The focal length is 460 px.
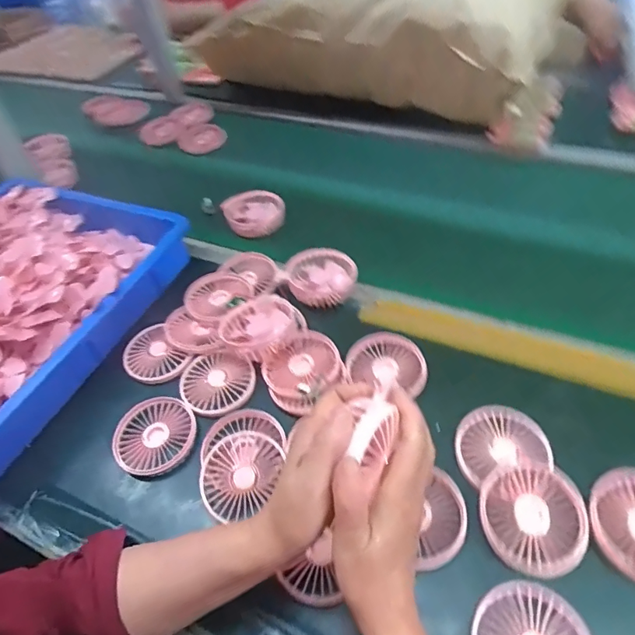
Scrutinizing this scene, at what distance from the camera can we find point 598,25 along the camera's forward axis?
1014 millimetres

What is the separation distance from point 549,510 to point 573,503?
0.02 meters

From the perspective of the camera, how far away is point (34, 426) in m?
0.51

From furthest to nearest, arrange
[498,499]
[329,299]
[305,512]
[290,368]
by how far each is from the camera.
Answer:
[329,299], [290,368], [498,499], [305,512]

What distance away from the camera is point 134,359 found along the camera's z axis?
0.57 metres

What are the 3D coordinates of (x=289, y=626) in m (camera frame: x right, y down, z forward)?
(-0.024, 0.259, 0.383)

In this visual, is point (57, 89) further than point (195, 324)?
Yes

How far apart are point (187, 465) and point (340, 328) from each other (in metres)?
0.25

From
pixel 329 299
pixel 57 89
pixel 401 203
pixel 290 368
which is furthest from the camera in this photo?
pixel 57 89

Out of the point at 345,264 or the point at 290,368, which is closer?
the point at 290,368

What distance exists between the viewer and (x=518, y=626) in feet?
1.17

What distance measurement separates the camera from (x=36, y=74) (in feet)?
4.91

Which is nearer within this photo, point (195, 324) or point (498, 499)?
point (498, 499)

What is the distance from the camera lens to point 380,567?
0.30m

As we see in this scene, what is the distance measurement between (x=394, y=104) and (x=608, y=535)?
816 mm

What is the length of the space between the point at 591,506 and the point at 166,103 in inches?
47.38

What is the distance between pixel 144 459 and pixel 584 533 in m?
0.43

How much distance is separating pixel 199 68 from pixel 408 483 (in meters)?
1.20

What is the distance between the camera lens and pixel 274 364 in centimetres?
53.8

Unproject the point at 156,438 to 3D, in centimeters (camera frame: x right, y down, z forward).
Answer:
(-17.8, 13.3, 50.4)

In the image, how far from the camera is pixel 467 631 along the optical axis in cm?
36.2

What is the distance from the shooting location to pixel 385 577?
0.987 ft

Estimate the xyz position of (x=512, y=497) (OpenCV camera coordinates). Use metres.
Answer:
(0.177, 0.164, 0.416)
